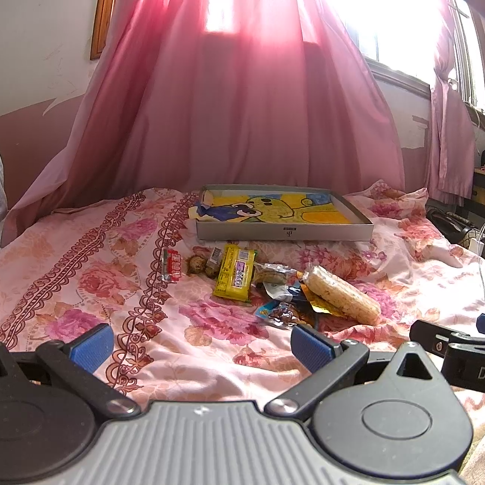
Give a pixel on the long rice cracker bar, and its distance along the optical axis in cm.
(x=341, y=292), 36.0cm
Point to a pink curtain, then give the depth in cm.
(x=237, y=111), 77.3cm
At which pixel can you see the small red packet, and how far away, in cm?
(x=172, y=263), 47.7cm
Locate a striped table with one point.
I'd need a view that shows the striped table, and this one doesn't.
Point to a shallow grey box.
(x=282, y=234)
